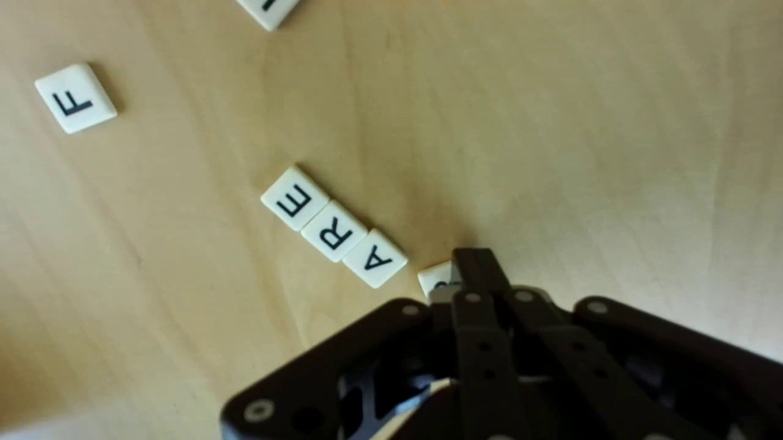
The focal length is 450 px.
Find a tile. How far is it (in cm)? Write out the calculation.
Location: (295, 197)
Opposite edges: (277, 181), (313, 217)
Size in the image = √((313 - 277)² + (217 - 181)²) = 51 px
Actual size ≈ 1.8 cm
Distance = focal length × actual size / size in the image = 450 × 1.8 / 51 = 15.9 cm
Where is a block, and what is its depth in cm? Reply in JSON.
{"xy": [71, 90], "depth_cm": 14.7}
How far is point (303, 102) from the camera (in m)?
0.150
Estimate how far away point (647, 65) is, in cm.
14.1
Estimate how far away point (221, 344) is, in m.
0.192
